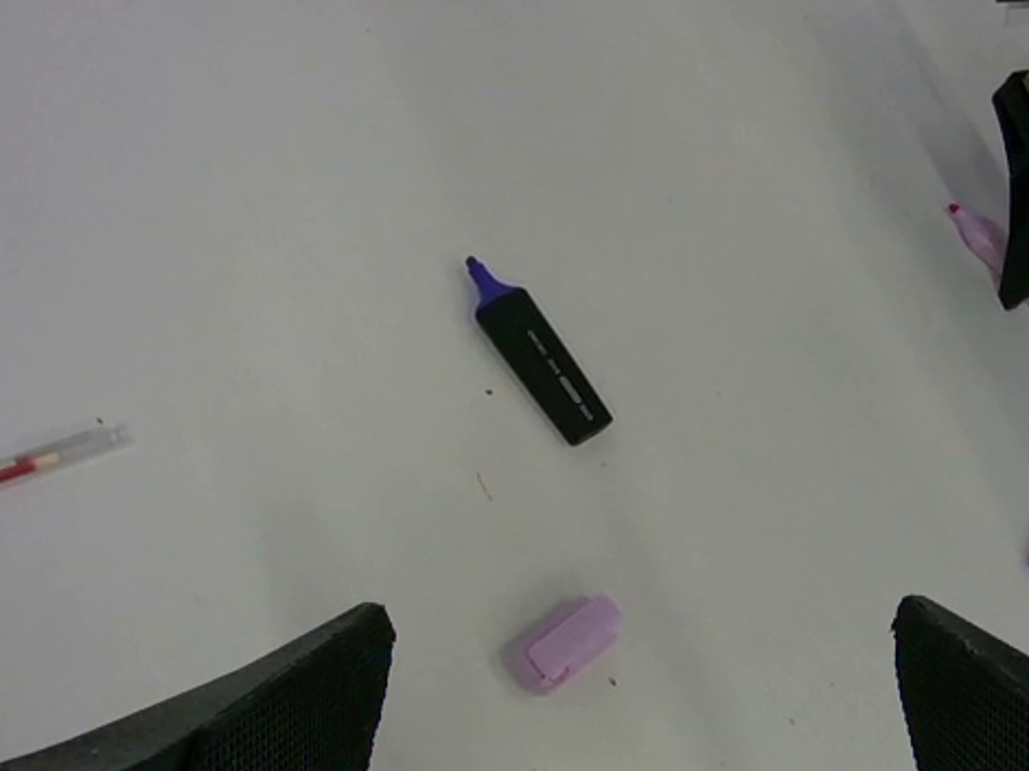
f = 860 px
(1) In a photo editor, should I drag the pale pink marker at (986, 239) left or right to bring it horizontally closer to the bare-tipped black marker at (513, 323)?
Solution: left
(2) If your gaze crosses the photo side to side and lands on the bare-tipped black marker at (513, 323) later than the pale pink marker at (986, 239), which edge is it heading toward, left or right?
Solution: left
